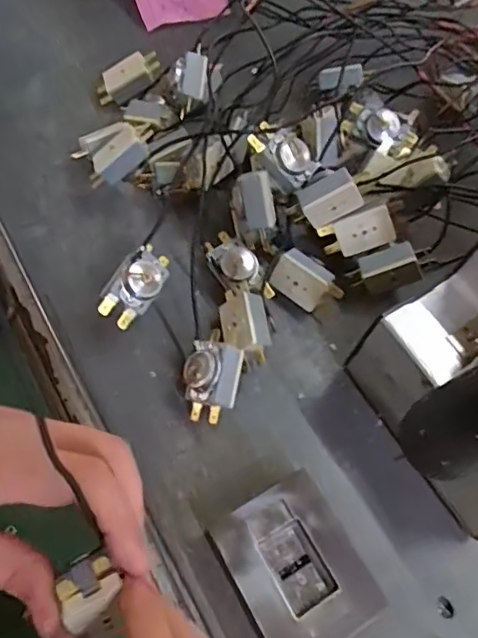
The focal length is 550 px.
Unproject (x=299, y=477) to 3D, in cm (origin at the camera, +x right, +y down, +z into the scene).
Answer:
(3.4, 9.0, 32.4)

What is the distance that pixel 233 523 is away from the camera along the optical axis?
30.9 cm

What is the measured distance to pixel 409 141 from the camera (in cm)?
41.6

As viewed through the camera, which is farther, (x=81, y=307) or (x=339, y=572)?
(x=81, y=307)

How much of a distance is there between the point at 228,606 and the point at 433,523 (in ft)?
0.434

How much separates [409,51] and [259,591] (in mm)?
467

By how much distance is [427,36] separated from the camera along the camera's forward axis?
50.3 cm

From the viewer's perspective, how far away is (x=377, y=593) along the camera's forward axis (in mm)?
302

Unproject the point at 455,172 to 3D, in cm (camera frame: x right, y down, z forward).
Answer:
(15.1, -10.3, 38.3)

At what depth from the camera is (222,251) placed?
15.15 inches

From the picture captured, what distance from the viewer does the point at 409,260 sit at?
37.4cm

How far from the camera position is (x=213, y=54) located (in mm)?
454

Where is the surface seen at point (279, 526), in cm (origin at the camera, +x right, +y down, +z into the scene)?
(2.2, 11.4, 31.5)

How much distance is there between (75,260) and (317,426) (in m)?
0.210

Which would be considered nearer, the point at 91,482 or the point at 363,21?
the point at 91,482

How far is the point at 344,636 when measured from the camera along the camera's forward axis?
293 millimetres

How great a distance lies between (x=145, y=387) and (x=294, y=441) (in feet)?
0.336

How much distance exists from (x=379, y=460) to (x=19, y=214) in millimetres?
315

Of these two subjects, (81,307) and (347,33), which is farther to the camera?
(347,33)

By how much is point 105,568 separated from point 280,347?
7.54 inches

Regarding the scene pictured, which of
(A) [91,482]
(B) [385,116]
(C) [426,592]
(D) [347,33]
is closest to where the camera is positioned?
(A) [91,482]

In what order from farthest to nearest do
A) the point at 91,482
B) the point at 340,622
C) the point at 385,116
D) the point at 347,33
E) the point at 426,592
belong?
the point at 347,33 → the point at 385,116 → the point at 426,592 → the point at 340,622 → the point at 91,482

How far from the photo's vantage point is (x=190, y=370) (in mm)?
339
